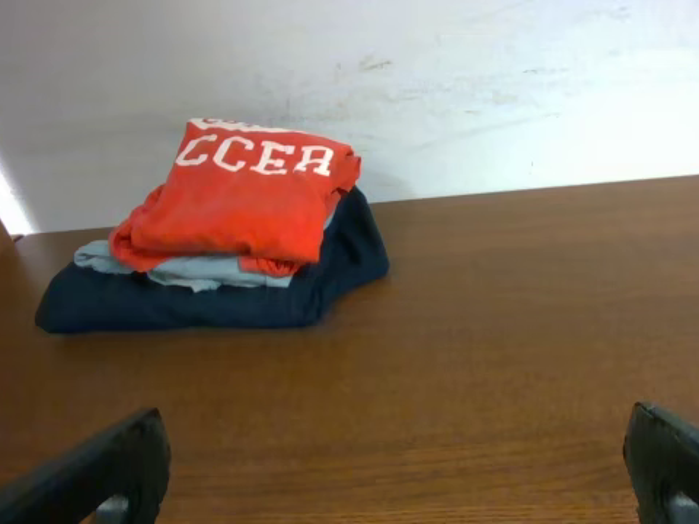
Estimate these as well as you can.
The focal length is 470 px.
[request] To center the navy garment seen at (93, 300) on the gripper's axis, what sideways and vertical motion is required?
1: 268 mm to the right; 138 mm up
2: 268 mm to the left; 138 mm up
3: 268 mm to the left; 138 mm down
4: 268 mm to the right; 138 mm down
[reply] 3
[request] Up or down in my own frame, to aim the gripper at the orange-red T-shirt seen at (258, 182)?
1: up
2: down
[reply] 2
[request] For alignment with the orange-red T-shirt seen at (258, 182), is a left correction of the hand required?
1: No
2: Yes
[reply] 2
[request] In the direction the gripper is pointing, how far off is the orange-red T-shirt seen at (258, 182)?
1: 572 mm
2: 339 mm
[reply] 2
